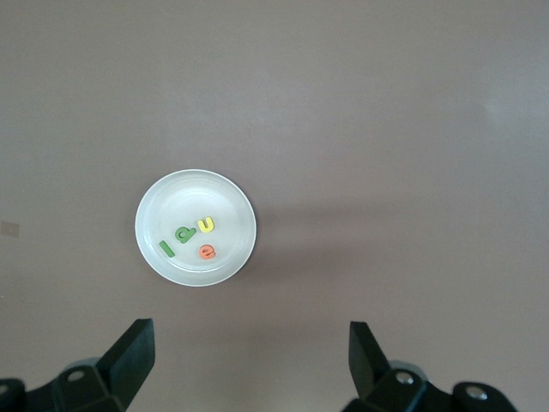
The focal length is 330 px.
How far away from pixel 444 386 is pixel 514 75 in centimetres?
57.4

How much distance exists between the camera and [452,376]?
0.62 m

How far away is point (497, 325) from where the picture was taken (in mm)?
618

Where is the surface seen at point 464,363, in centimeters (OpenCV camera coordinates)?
(35.6, 29.6, 62.4)

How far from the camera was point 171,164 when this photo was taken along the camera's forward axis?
0.56 metres

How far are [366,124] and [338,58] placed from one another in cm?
11.6

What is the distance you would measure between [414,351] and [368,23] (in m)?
0.59

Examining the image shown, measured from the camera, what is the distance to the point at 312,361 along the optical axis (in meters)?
0.61

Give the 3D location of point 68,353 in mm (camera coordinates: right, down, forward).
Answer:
(-378, 264, 595)

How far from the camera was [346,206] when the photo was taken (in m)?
0.58

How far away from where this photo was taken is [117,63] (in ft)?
1.74

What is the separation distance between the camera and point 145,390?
61.1 centimetres

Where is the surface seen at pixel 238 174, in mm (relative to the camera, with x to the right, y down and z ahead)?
(-64, -55, 563)

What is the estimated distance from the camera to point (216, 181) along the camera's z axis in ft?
1.82

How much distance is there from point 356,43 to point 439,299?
0.47m

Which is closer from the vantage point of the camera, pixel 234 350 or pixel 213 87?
pixel 213 87

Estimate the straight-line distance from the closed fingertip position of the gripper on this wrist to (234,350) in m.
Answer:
0.49

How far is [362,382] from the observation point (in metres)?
0.12

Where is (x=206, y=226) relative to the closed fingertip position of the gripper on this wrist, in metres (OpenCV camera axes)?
(-0.109, -0.028, 0.404)

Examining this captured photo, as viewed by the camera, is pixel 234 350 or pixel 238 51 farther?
pixel 234 350

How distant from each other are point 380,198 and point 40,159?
57.7cm

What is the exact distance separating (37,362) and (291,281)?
1.583 feet

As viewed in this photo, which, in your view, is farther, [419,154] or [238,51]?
[419,154]

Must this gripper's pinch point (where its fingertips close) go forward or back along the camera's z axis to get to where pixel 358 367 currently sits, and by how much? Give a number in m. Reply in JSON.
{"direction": "back", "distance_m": 0.034}

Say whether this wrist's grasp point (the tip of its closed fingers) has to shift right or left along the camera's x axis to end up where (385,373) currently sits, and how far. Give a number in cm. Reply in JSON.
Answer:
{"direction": "right", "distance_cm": 4.7}
